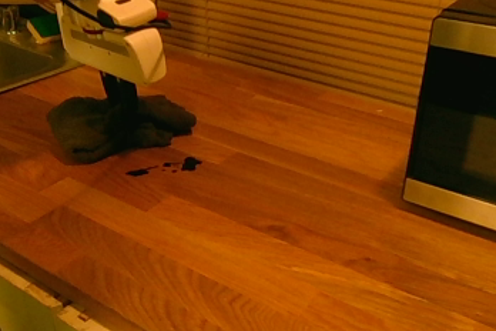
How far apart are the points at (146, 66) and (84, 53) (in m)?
0.148
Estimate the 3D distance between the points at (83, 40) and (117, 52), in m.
0.085
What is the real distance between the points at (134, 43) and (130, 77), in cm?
6.3
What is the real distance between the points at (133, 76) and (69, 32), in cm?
15.0
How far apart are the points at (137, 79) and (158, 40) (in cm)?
5.8
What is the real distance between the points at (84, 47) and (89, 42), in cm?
1.6
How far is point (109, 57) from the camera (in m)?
0.769
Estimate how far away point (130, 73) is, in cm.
74.7
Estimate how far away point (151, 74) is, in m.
0.725
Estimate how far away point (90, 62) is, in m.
0.813
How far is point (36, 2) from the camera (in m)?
0.639
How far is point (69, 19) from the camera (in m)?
0.800
